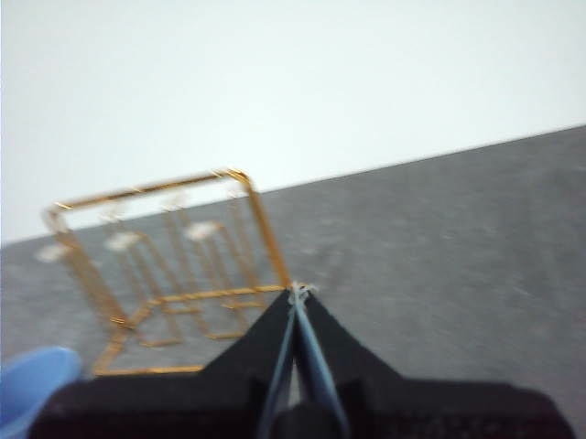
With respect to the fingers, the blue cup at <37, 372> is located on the left.
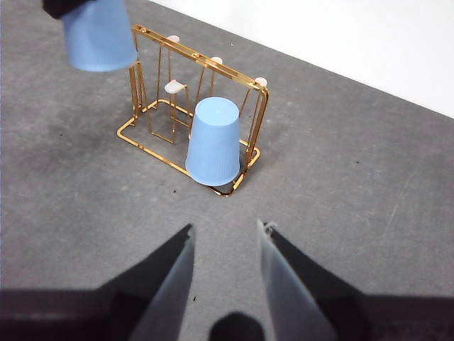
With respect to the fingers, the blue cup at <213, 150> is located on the left.
